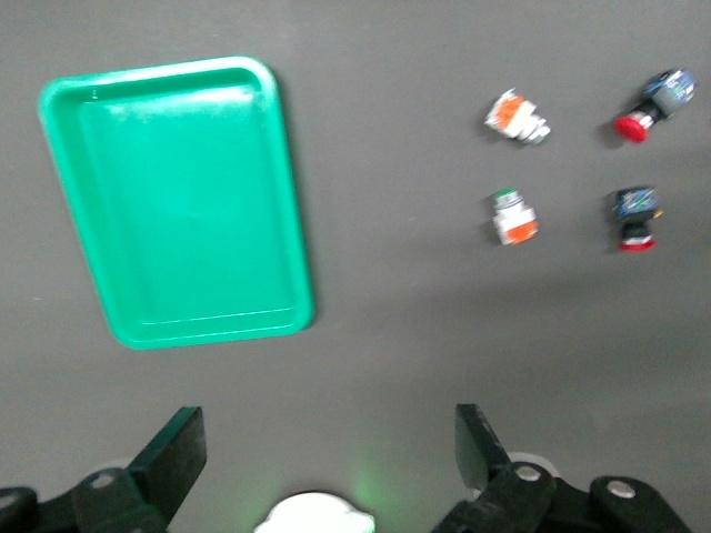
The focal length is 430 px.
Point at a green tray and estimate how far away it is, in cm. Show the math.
Location: (178, 201)
Edges: (153, 67), (200, 343)
Apparent size = √((200 − 153)² + (343 − 67)²) = 280 px
Actual size ≈ 33.0 cm
Depth = focal length × actual size / apparent size = 430 × 33.0 / 280 = 50.7 cm
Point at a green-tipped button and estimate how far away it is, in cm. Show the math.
Location: (513, 218)
Edges: (504, 190), (521, 241)
Apparent size = √((521 − 504)² + (241 − 190)²) = 54 px
Actual size ≈ 6.4 cm
Depth = focal length × actual size / apparent size = 430 × 6.4 / 54 = 51.0 cm
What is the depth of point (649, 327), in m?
0.583
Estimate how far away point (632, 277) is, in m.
0.561
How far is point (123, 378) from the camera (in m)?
0.610
